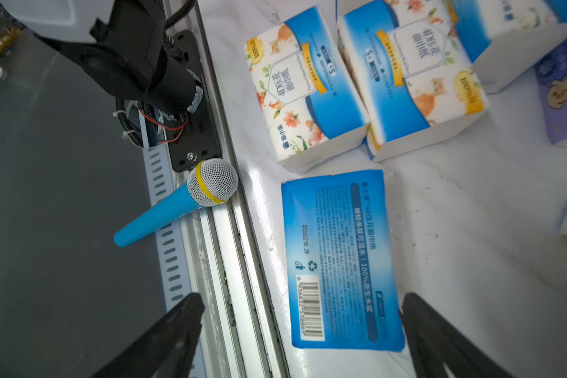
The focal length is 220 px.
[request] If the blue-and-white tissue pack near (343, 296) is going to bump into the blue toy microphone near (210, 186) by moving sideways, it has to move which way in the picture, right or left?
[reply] Left
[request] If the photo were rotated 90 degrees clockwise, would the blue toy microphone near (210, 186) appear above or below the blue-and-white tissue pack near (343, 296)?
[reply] Above
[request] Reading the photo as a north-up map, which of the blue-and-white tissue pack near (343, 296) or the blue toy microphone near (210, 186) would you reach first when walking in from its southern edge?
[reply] The blue-and-white tissue pack
